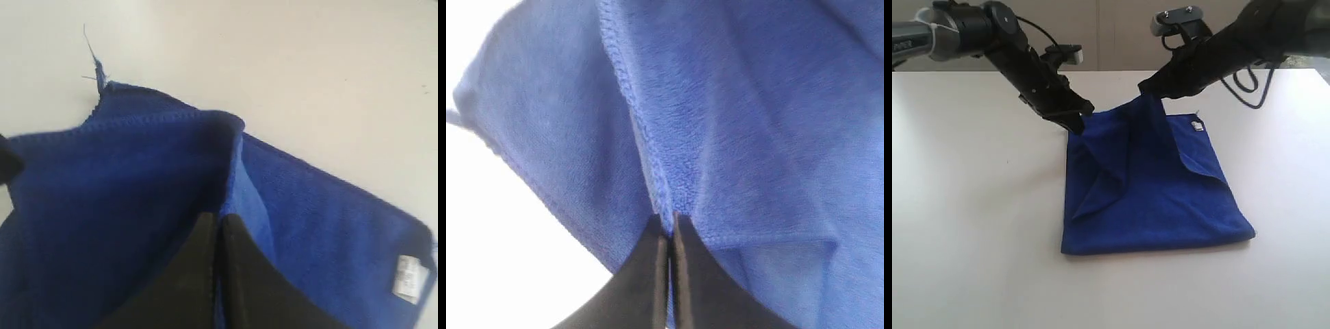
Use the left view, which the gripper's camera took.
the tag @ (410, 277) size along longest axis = 2.9 cm.
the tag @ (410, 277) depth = 22.9 cm.
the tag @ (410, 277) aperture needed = 1.9 cm.
